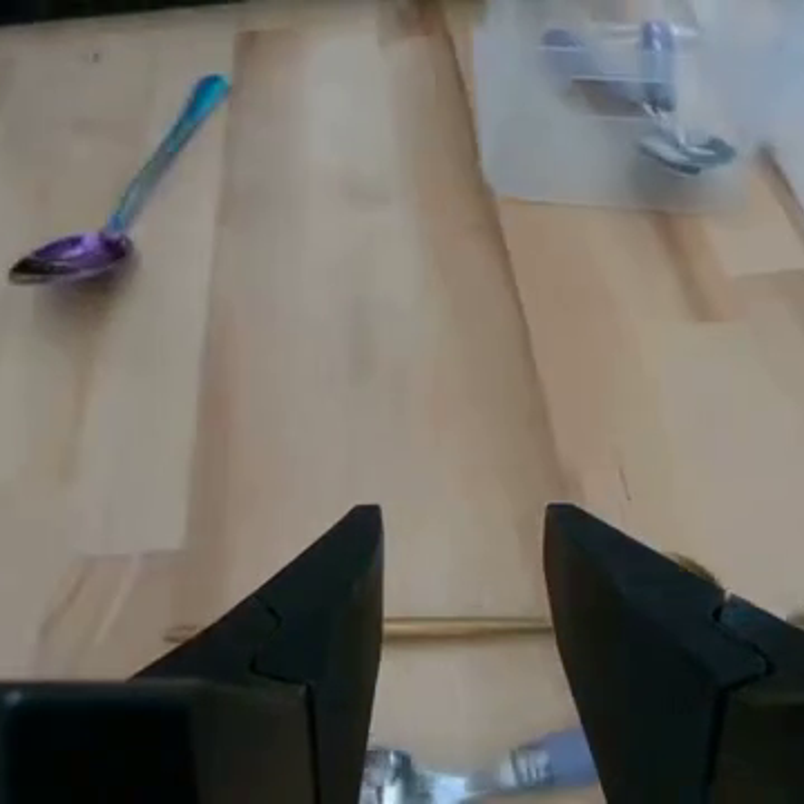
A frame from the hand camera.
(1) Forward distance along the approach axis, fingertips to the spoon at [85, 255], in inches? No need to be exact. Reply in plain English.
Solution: For the fingertips to be even with the spoon at [85, 255], the arm must advance 9 in.
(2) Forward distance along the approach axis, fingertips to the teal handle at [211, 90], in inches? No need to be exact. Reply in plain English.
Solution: For the fingertips to be even with the teal handle at [211, 90], the arm must advance 15 in.
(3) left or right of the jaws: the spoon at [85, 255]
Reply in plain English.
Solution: With the gripper as reference, the spoon at [85, 255] sits to the left.
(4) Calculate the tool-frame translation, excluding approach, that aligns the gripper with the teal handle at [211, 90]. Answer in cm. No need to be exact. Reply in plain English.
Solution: To center the teal handle at [211, 90] on the tool axis, the gripper moves 13 cm left and 8 cm up.
